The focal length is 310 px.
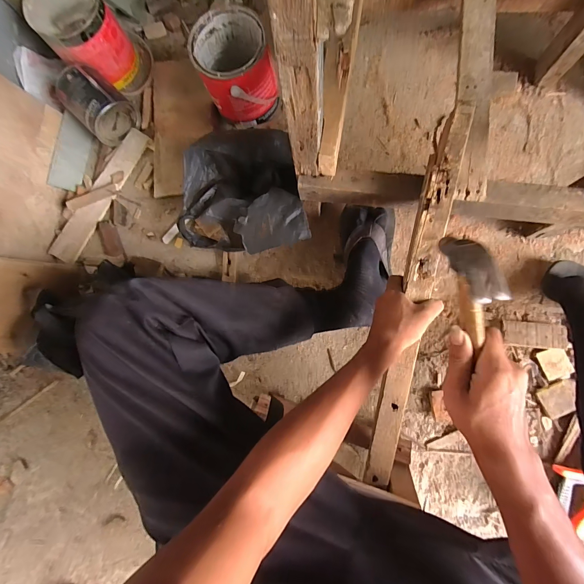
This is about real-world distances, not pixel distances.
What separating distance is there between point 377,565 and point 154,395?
31.5 centimetres

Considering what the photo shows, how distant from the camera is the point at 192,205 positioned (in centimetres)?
65.6

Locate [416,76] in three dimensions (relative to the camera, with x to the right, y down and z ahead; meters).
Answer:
(0.287, -0.499, 0.696)

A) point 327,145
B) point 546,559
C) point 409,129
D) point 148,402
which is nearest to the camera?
point 546,559

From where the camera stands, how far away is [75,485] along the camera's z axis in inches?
28.86

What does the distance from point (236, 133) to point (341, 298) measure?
0.372m

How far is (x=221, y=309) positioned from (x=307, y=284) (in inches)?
10.77

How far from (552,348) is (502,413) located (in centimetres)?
47.4

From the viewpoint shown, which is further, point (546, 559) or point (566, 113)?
point (566, 113)

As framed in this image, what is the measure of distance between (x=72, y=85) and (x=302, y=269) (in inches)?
24.30

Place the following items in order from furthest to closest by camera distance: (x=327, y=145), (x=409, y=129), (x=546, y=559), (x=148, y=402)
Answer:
(x=409, y=129)
(x=327, y=145)
(x=148, y=402)
(x=546, y=559)

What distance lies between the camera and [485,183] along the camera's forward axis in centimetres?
44.5

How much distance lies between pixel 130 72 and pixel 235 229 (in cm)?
53.0

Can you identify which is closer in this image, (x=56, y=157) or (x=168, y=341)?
(x=168, y=341)

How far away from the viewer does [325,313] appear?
537mm

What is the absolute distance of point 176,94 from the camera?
75.1cm

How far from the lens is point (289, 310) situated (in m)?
0.502

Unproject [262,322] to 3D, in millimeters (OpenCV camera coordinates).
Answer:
(-45, 46, 479)

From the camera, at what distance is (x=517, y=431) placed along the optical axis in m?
0.297

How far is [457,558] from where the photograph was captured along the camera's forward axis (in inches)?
14.33

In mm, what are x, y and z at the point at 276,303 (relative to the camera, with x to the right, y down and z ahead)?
(-25, 18, 499)

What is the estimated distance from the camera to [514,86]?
25.63 inches
